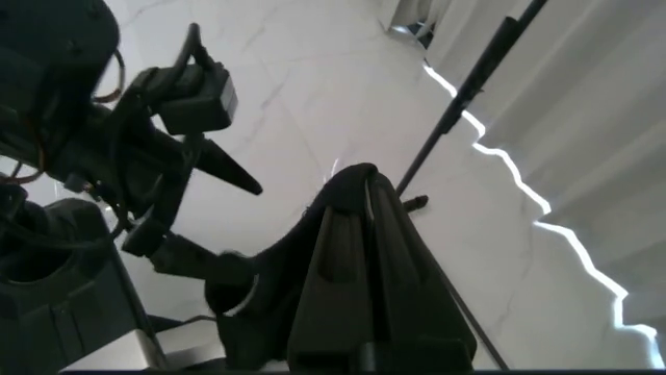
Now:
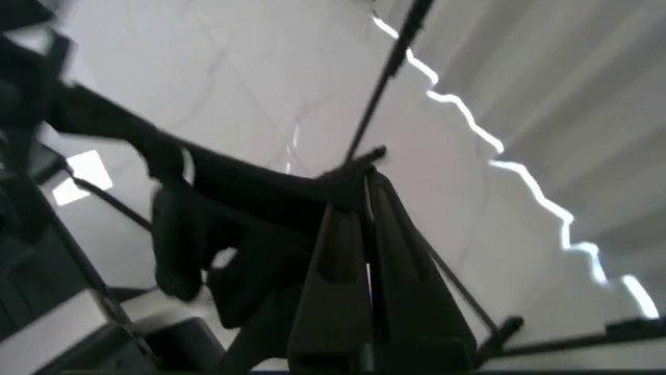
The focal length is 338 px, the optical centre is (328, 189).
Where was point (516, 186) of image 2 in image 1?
[563, 252]
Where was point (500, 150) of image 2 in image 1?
[546, 211]
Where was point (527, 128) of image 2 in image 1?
[579, 192]
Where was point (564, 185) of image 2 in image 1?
[619, 259]
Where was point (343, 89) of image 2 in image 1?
[389, 134]
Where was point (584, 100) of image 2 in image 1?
[647, 171]
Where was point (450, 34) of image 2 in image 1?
[502, 90]
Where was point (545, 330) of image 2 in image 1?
out of view
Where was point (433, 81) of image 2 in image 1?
[480, 133]
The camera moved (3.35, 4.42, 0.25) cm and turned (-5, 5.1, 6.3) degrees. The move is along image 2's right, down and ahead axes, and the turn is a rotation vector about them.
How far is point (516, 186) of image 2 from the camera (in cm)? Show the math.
Match in image 1: (563, 252)
Lens distortion: small
Without the rotation = (563, 252) rotated by (5, -5.1, -6.3) degrees = (523, 197)
Shift in y = 197 − 186 = 11 px
Pixels from centre = 197 − 189 = 8 px
Depth = (focal length × move down − pixels from centre × move ahead) / shift = (338 × 4.42 − 8 × 0.25) / 11 = (1493.96 − 2) / 11 = 1491.96 / 11 = 135.6 cm
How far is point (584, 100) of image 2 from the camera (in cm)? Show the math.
Match in image 1: (647, 171)
Lens distortion: too large to triangulate
Estimated depth ≈ 111.5 cm
